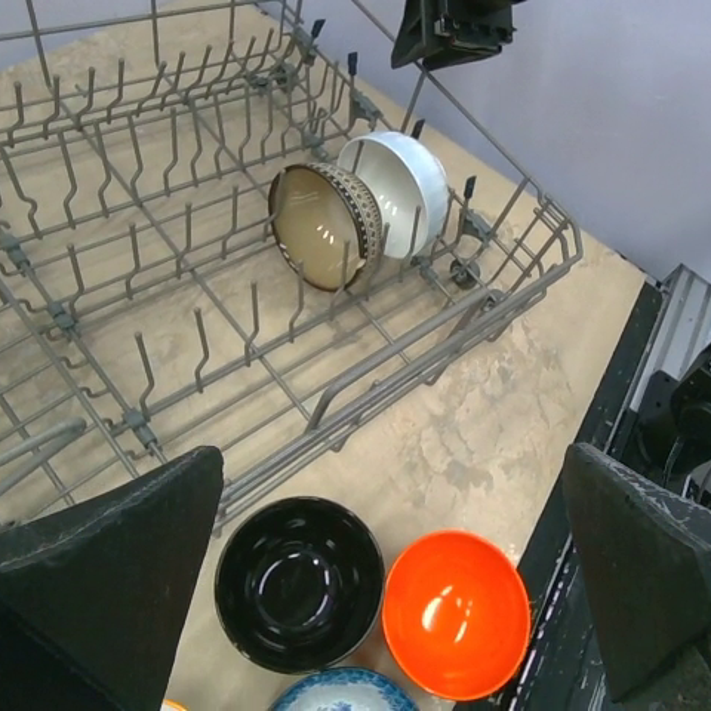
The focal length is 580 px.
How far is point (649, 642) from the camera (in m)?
0.09
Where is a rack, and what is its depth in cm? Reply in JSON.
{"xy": [105, 191], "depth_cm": 54.6}
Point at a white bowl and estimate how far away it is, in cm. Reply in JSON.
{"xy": [405, 177], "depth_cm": 49.8}
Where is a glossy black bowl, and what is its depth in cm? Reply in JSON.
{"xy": [299, 578], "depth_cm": 42.4}
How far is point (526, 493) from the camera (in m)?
0.54
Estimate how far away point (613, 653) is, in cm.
11.1
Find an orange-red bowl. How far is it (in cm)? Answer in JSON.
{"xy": [456, 618], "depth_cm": 43.7}
